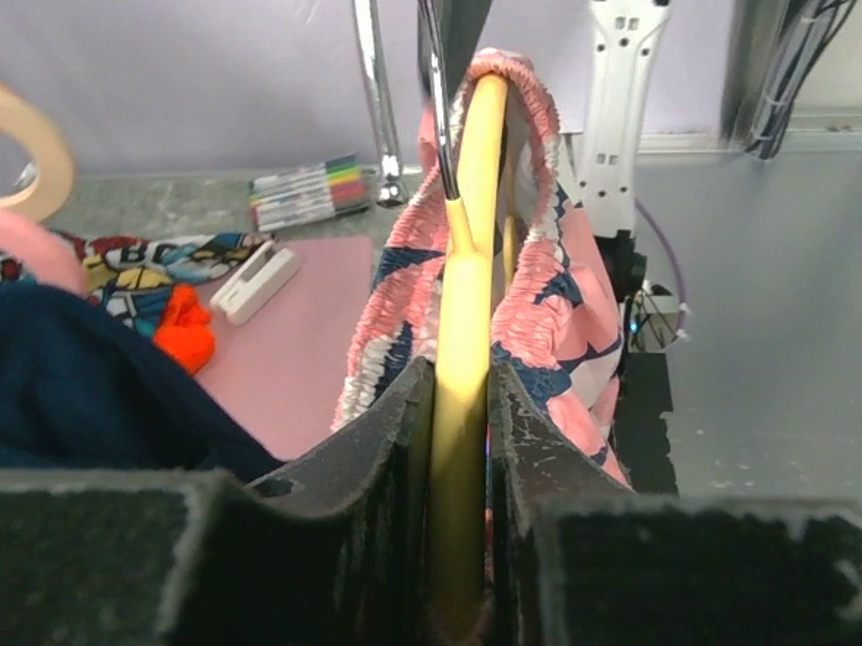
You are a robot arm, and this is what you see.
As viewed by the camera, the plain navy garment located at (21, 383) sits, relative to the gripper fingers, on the left.
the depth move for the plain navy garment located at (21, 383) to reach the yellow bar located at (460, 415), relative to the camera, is closer
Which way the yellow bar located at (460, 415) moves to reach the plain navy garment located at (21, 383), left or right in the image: left.
